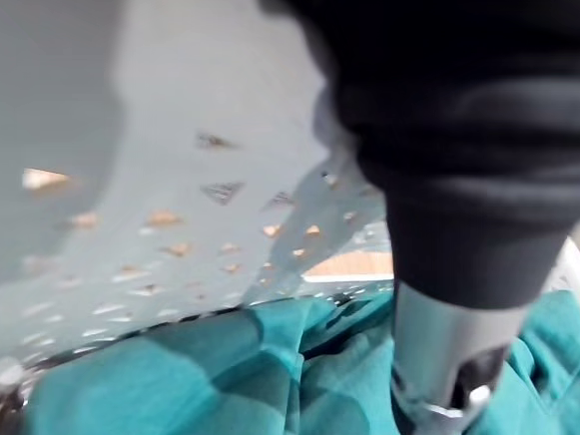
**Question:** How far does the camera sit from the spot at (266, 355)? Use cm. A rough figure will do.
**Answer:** I'd say 12 cm.

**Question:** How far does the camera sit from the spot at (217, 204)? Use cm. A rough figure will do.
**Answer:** I'd say 7 cm.

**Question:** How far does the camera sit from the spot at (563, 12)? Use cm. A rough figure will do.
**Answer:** I'd say 4 cm.

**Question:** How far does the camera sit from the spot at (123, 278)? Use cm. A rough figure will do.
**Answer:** I'd say 9 cm.

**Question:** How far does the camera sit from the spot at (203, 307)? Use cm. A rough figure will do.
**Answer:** I'd say 12 cm.

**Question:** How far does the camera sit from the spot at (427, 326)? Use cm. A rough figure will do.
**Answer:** I'd say 7 cm.

